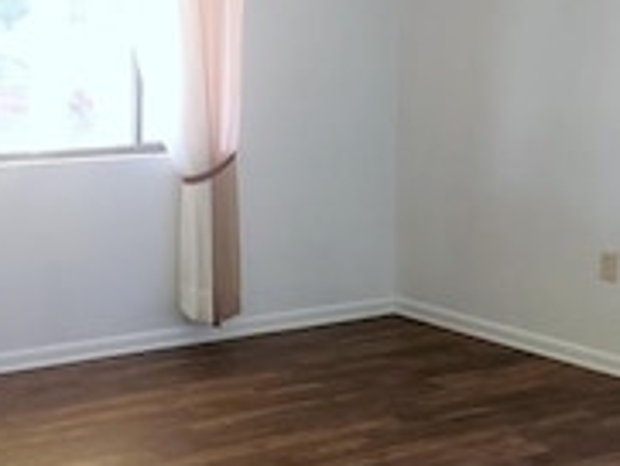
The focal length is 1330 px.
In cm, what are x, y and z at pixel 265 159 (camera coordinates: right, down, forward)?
(-20, -32, 576)

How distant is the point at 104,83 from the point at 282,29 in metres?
0.85

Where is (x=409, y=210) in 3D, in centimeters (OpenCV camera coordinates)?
(45, -11, 622)

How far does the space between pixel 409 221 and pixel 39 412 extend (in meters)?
2.22

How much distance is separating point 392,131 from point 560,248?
3.33 feet

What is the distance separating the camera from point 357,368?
17.6ft

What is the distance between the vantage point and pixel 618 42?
17.3 ft

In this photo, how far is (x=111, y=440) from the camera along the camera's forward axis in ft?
14.4

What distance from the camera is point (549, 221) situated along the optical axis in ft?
18.5

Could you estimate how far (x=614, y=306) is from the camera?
5439 millimetres

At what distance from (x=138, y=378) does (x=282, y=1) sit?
1.74 metres

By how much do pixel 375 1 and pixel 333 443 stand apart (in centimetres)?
232

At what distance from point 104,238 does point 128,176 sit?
0.27 meters

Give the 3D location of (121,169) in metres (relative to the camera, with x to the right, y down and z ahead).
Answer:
(-0.76, -0.26, 5.34)

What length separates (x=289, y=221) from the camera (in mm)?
5893

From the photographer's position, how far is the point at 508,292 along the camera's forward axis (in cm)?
584

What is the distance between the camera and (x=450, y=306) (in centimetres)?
611

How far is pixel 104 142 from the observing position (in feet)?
17.6
